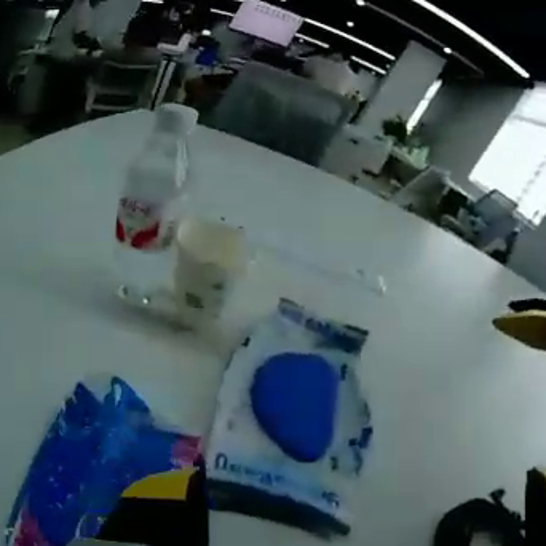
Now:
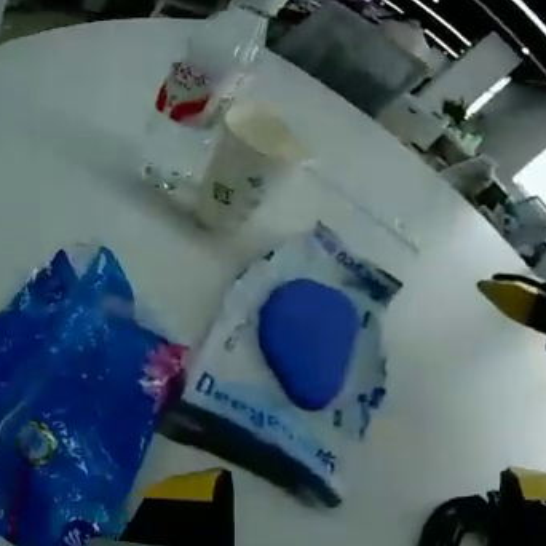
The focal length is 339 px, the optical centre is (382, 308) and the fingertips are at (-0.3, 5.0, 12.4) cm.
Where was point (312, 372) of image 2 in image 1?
[304, 430]
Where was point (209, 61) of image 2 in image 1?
[150, 192]
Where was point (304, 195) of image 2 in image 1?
[264, 271]
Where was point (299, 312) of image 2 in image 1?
[282, 383]
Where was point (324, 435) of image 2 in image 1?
[325, 479]
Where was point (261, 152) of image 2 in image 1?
[216, 265]
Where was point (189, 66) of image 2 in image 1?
[134, 200]
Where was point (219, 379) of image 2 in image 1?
[230, 455]
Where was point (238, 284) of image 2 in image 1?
[227, 374]
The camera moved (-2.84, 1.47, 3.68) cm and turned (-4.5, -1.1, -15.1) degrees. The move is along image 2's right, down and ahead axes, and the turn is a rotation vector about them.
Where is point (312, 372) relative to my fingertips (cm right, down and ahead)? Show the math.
In image 1: (304, 430)
Lens distortion: too large to triangulate
Depth by eye ≈ 20.1 cm
Right of the camera ≈ -4.3 cm
Down from the camera ≈ 3.9 cm
From the fingertips = (right, down, depth) − fingertips = (-4.3, 3.9, 20.1) − (-0.3, 5.0, 12.4) = (-4.0, -1.1, 7.7) cm
Would the fingertips close on that exact spot? no
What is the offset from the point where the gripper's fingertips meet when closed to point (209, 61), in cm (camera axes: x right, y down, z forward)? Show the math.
In image 1: (150, 192)
Lens distortion: too large to triangulate
Depth by eye ≈ 15.7 cm
Right of the camera ≈ -11.4 cm
Down from the camera ≈ -16.3 cm
From the fingertips = (right, down, depth) − fingertips = (-11.4, -16.3, 15.7) − (-0.3, 5.0, 12.4) = (-11.1, -21.3, 3.3) cm
Would the fingertips close on that exact spot? no
